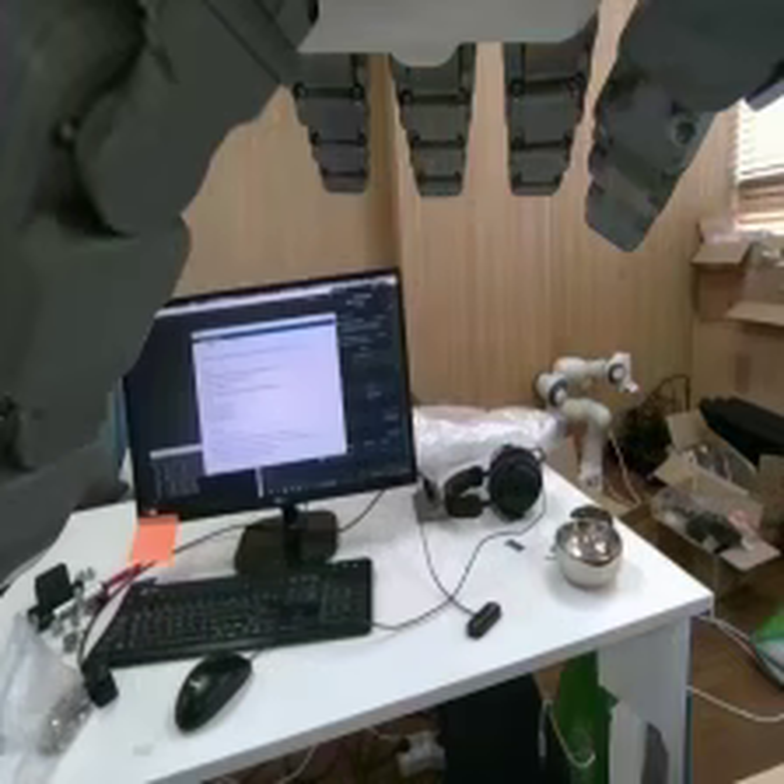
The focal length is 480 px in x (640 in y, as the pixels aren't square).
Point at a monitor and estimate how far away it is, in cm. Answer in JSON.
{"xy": [288, 397], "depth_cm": 92.8}
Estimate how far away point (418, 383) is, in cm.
257.7
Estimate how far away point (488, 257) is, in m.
2.581
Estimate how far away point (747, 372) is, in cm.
268.1
